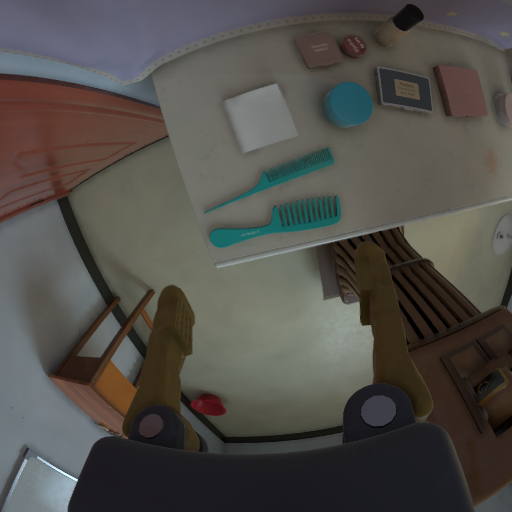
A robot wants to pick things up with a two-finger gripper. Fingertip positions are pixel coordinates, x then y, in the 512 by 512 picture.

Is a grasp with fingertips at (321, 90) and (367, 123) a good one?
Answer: Yes

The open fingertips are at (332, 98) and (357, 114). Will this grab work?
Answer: No

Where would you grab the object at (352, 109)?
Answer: [[328, 83], [359, 131]]

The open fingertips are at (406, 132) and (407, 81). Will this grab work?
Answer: No

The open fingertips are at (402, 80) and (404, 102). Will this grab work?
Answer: No

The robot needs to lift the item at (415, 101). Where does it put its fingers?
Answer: [[400, 66], [406, 116]]

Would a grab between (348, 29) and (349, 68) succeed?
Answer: Yes

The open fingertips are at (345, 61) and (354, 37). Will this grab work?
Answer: No

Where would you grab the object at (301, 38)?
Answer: [[309, 30], [325, 71]]

